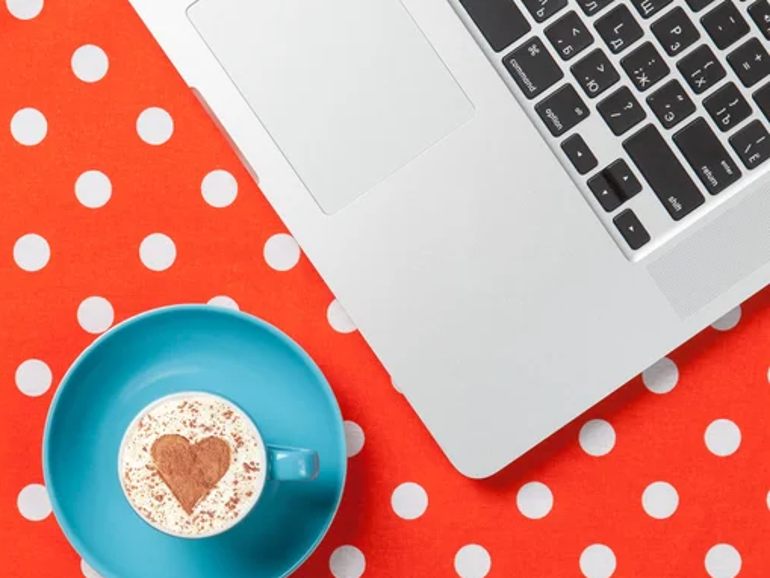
Please give distance of the black keyboard key at [664, 173] from the blue saucer at [186, 369].
A. 7.4 centimetres
B. 22.2 centimetres
C. 12.8 centimetres
B
The black keyboard key at [664, 173] — real length?
A. 3.9 centimetres
B. 1.0 centimetres
C. 7.8 centimetres
D. 2.0 centimetres
A
